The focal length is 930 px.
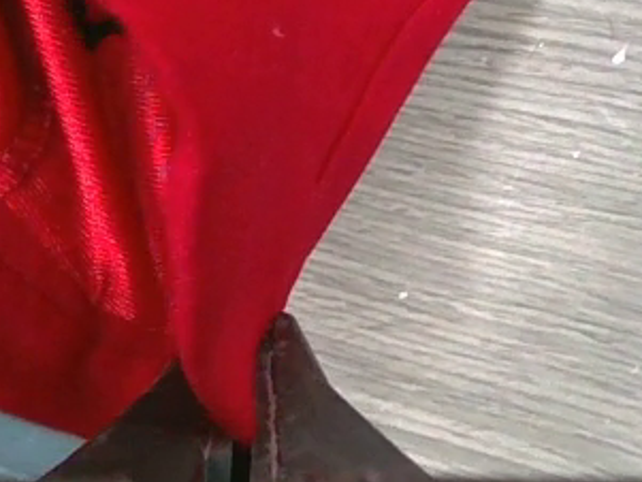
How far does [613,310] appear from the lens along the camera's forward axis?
0.222m

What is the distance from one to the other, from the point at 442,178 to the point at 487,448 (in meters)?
0.067

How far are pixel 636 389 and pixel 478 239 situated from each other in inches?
1.97

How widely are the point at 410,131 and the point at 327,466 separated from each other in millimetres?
162

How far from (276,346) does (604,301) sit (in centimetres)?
12.2

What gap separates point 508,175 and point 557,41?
3.5 centimetres

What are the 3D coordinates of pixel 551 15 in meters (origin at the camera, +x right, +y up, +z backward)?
(0.057, 0.056, -0.231)

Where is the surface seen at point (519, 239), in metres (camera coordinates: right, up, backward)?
(0.048, 0.000, -0.228)

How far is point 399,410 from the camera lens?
231 mm

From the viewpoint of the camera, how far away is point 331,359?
0.236 metres

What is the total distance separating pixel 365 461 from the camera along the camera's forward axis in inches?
3.38

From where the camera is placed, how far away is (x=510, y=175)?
23.0 cm

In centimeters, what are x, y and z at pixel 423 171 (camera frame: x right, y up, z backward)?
(2.6, 1.8, -23.5)

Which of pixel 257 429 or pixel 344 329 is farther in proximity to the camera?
pixel 344 329

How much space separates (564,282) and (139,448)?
0.157 m

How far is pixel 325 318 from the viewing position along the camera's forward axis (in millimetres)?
237

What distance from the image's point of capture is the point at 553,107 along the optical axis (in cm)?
22.9

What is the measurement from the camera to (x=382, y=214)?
237 millimetres

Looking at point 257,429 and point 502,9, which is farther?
point 502,9

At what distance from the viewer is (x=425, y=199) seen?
0.235 m
